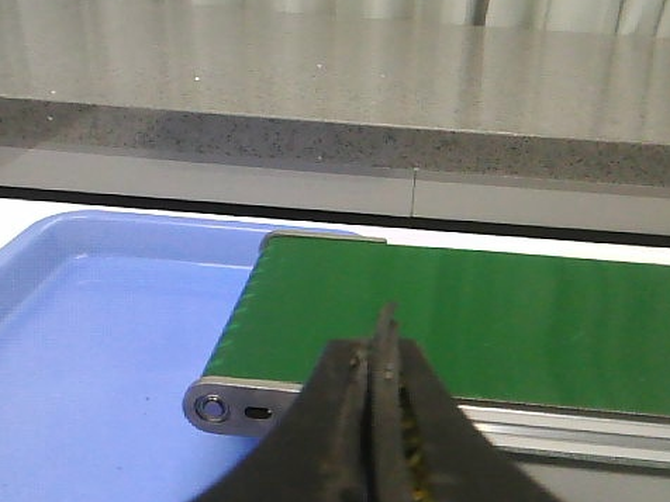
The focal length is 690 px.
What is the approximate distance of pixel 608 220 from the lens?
0.61 metres

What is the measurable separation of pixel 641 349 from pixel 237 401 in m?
0.20

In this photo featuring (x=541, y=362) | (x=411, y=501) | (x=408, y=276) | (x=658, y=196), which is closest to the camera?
(x=411, y=501)

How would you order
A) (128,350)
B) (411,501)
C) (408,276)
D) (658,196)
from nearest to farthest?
(411,501), (408,276), (128,350), (658,196)

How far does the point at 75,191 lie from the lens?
25.74 inches

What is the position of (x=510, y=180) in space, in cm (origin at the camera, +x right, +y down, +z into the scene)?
(15.5, -6.2, 60.2)

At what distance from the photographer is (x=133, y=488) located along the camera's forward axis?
0.34 meters

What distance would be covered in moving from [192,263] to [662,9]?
3.076 feet

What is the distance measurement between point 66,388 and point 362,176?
12.20 inches

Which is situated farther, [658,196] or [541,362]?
[658,196]

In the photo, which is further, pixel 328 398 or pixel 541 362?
pixel 541 362

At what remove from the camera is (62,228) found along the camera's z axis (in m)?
0.54

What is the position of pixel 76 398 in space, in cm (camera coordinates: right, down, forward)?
(-14.3, 8.2, 39.9)

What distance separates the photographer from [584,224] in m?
0.62

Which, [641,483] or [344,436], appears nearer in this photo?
[344,436]

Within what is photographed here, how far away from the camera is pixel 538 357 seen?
1.096 feet

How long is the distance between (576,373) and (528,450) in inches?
1.82

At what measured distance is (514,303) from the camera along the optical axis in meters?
0.38

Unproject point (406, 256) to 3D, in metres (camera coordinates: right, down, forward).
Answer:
(0.044, 0.003, 0.425)

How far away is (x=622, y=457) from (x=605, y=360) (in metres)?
0.05

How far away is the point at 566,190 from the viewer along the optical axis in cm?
60.0

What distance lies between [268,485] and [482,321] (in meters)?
0.30

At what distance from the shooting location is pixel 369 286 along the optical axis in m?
0.39
